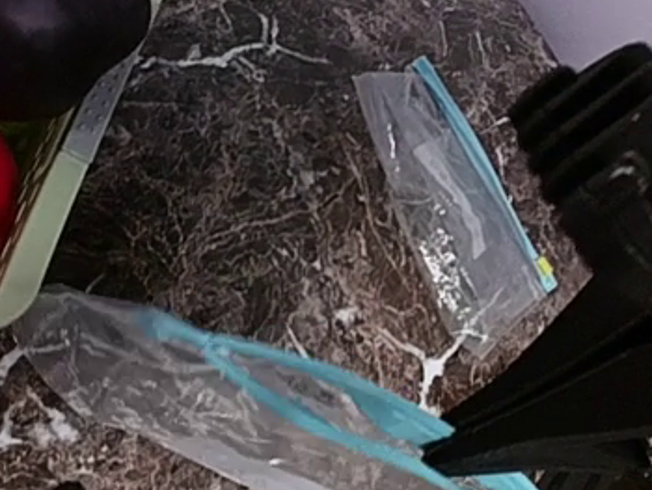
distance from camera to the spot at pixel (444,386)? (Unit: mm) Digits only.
367
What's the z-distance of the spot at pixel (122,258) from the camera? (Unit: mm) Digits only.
277
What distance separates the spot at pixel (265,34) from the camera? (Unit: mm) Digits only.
383
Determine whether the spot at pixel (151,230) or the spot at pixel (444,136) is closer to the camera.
spot at pixel (151,230)
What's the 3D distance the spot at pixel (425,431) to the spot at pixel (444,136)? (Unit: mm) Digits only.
309
